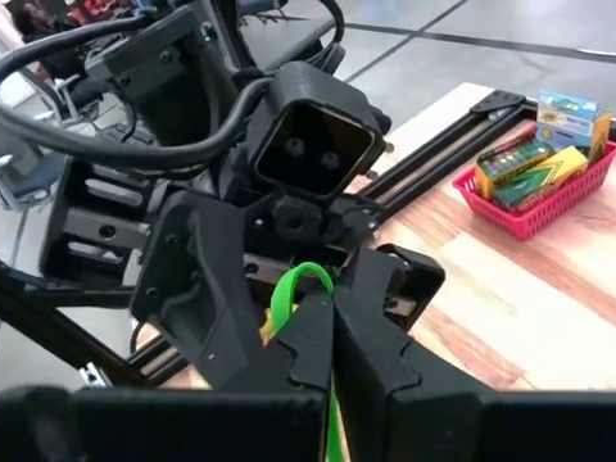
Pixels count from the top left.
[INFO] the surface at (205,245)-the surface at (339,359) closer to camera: The surface at (339,359)
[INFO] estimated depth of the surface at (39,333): 475 mm
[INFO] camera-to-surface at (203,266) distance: 143 mm
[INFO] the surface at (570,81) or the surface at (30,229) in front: The surface at (570,81)
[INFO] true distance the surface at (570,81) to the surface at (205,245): 2457 mm
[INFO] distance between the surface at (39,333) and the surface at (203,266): 448 mm
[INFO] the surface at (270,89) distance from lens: 186 mm
